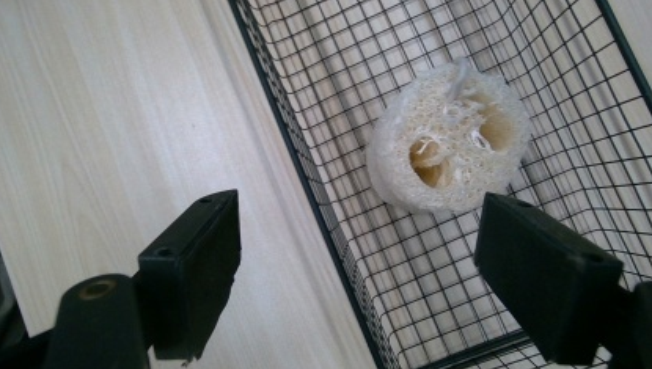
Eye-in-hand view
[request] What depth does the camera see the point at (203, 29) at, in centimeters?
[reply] Approximately 24.3 centimeters
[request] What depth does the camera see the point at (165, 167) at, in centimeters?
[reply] Approximately 24.0 centimeters
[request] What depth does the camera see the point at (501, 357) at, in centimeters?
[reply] Approximately 21.2 centimeters
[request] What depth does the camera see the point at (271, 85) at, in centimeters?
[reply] Approximately 15.5 centimeters
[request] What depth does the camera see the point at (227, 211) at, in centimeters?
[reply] Approximately 8.7 centimeters
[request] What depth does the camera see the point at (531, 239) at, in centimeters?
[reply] Approximately 7.5 centimeters
